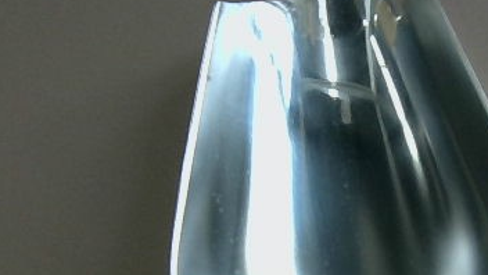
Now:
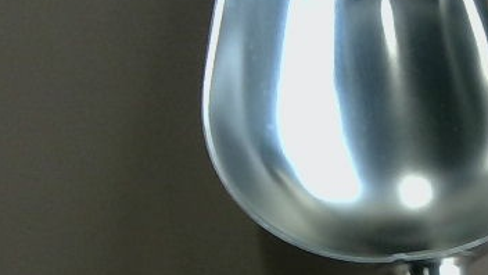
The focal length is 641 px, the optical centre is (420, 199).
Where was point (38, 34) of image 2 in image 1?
[24, 179]
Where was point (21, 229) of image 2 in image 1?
out of view
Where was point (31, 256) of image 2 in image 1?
out of view
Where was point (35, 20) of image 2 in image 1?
[22, 166]
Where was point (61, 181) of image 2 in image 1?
out of view
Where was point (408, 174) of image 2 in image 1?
out of view
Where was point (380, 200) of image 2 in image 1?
out of view
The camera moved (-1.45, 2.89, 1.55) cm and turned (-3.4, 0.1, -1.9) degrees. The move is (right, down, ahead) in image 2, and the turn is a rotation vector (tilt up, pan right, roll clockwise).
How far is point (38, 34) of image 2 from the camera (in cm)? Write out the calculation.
Same point in image 1: (24, 179)
Lens distortion: small
Corrected for the turn = (24, 179) rotated by (3.4, -0.1, 1.9) degrees = (22, 128)
Shift in y = 128 − 34 = 94 px
Pixels from centre = 128 − 199 = -71 px
Depth = (focal length × move down − pixels from centre × move ahead) ÷ shift = (641 × 2.89 − (-71) × 1.55) ÷ 94 = (1852.49 − (-110.05)) ÷ 94 = 1962.54 ÷ 94 = 20.9 cm
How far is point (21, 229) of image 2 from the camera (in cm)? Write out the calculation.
Same point in image 1: out of view, so can't triangulate
Depth by eye ≈ 19.9 cm
